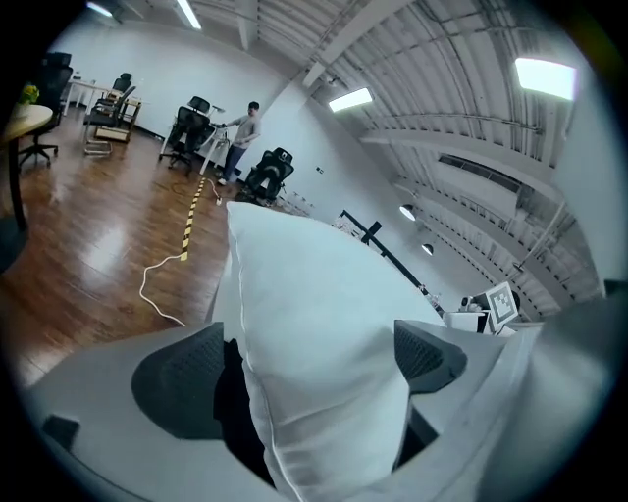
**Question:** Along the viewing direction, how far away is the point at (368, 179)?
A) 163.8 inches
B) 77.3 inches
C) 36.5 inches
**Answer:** A) 163.8 inches

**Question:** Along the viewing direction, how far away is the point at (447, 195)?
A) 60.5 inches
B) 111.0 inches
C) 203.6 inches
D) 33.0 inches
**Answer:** B) 111.0 inches

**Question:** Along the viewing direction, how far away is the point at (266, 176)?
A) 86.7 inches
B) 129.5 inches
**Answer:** A) 86.7 inches

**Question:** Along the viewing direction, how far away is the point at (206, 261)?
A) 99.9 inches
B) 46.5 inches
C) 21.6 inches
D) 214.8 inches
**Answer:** B) 46.5 inches

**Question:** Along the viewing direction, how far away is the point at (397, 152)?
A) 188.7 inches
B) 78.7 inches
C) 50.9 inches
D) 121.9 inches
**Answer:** D) 121.9 inches

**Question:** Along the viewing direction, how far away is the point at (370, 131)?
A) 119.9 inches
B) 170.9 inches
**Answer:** A) 119.9 inches

